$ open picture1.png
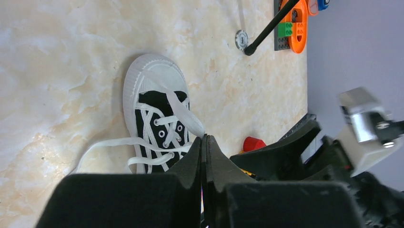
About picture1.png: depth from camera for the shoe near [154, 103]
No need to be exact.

26 centimeters

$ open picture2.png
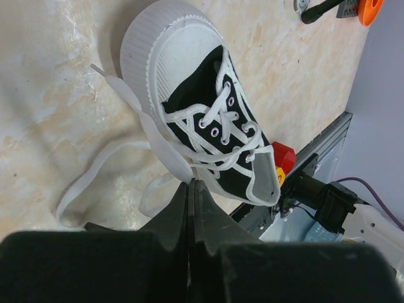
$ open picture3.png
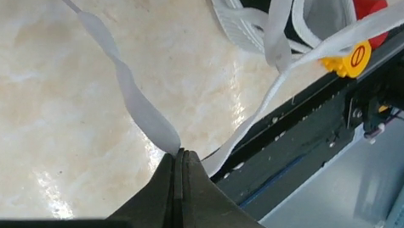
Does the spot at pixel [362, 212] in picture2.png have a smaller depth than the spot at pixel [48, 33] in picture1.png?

no

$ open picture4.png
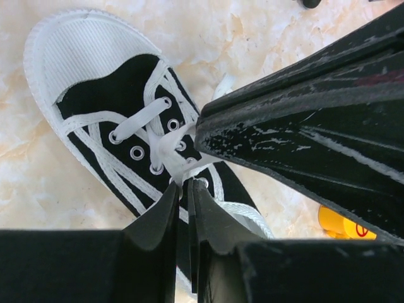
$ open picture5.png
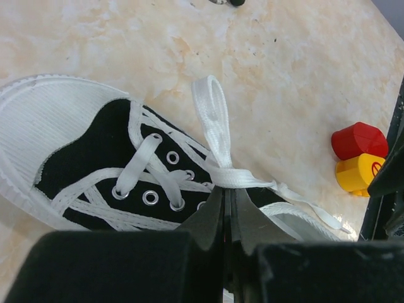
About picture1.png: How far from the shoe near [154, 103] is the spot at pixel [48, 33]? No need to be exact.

13 centimeters

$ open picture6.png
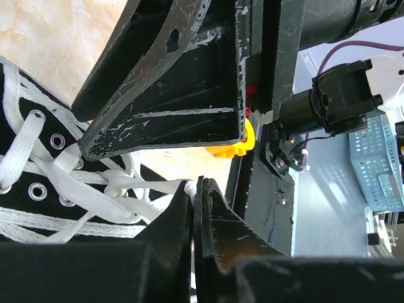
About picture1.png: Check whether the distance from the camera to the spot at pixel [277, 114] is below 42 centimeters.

no

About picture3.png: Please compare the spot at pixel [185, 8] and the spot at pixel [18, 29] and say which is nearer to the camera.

the spot at pixel [18, 29]

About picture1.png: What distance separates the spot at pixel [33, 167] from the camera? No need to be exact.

22 centimeters

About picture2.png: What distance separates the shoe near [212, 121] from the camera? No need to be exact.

23 centimeters

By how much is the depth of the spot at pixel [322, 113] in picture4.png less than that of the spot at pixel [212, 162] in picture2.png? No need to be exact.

17 centimeters

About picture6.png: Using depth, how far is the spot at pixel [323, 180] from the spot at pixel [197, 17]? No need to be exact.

59 centimeters

